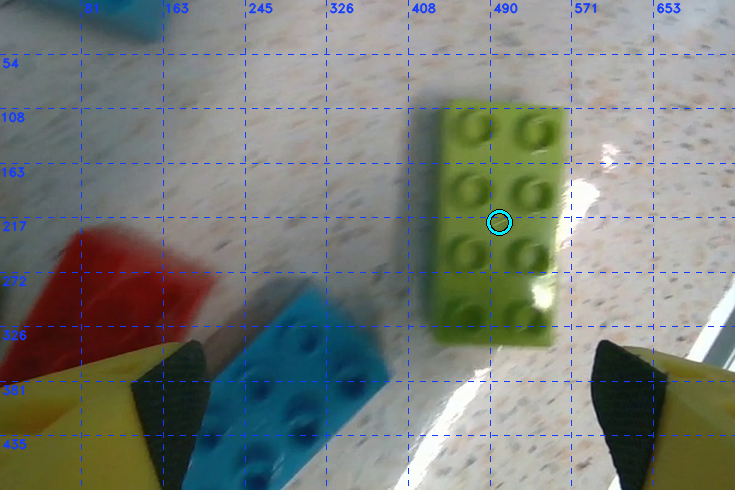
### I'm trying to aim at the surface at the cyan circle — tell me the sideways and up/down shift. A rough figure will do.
25 mm to the right and 10 mm up.

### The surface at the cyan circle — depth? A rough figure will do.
About 124 mm.

